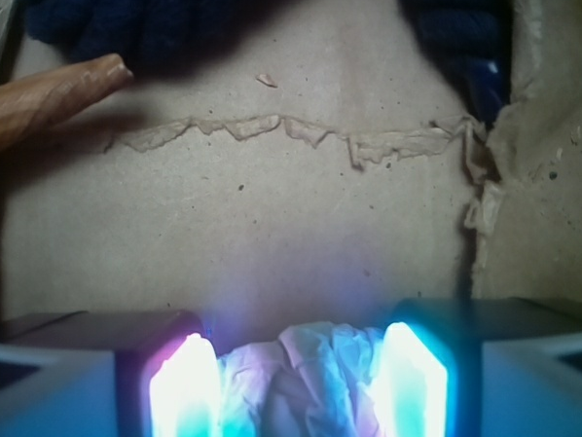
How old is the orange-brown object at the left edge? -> I can't tell its age from the photo.
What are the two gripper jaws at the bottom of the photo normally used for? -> They are normally used for grasping and holding objects.
How far from the camera would you say the spot at pixel <80, 123> is (cm)? No need to be exact. Answer in a sentence. -> The spot at pixel <80, 123> sits about 6 cm away.
Range to the spot at pixel <16, 0> (cm)? No need to be exact. Answer in a sentence. -> That's 6 cm.
how far away is the spot at pixel <60, 51> from the camera in this shot
Use cm. No need to be exact. Tell me briefly. -> Depth: 6 cm.
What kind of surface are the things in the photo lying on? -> They are lying on plain brown cardboard.
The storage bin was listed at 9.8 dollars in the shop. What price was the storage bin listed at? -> The storage bin was listed at 9.8 dollars.
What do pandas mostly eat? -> Giant pandas mostly eat bamboo.
Please report the distance between the lens and the point located at <51, 96>. Use cm. No need to be exact. Tell me briefly. -> 5 cm.
